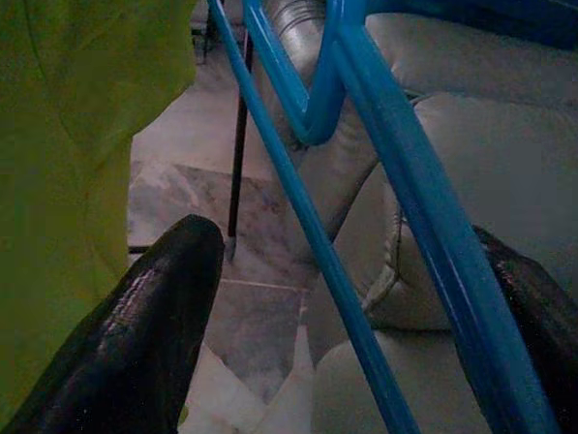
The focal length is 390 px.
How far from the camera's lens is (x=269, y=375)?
73.5cm

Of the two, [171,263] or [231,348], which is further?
[231,348]

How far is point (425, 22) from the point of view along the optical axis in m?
0.510

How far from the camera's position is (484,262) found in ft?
0.200

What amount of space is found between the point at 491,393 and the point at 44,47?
18.2 cm

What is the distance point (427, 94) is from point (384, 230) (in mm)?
163

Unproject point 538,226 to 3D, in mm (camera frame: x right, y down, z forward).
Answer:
(230, 9, 355)

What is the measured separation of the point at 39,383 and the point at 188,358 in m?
0.027

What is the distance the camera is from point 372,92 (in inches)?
2.75

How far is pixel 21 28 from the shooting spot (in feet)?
0.467

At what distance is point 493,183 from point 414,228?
13.24 inches

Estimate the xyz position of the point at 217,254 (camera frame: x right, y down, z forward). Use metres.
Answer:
(-0.017, 0.009, 0.091)

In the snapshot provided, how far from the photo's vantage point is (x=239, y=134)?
30.24 inches

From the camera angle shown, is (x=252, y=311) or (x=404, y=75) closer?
(x=404, y=75)

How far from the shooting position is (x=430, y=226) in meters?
0.061

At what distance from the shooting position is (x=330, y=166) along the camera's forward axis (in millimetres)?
573

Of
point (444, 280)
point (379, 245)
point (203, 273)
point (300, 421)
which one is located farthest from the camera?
point (300, 421)

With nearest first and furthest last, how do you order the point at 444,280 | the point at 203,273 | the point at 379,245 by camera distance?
the point at 444,280
the point at 203,273
the point at 379,245

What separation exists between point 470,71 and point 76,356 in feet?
1.669

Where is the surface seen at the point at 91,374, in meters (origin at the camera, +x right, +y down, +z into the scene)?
(-0.028, 0.023, 0.056)

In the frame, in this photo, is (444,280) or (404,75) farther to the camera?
(404,75)

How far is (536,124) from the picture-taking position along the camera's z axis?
16.33 inches

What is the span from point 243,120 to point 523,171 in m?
0.518
